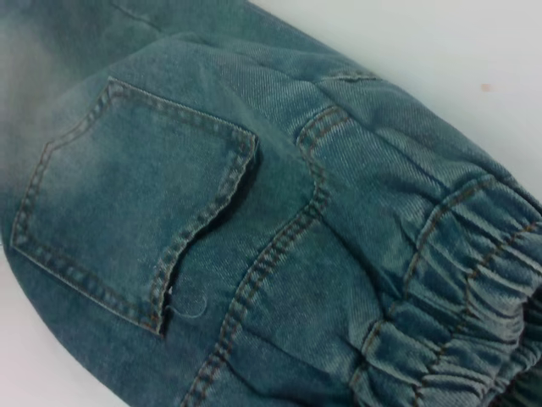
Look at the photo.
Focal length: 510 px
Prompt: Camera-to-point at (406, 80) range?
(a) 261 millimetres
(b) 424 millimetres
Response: (a) 261 millimetres

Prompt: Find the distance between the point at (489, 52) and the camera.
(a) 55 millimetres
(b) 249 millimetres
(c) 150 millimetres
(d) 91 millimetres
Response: (b) 249 millimetres

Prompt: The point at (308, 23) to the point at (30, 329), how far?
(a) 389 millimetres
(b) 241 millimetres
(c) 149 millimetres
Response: (b) 241 millimetres

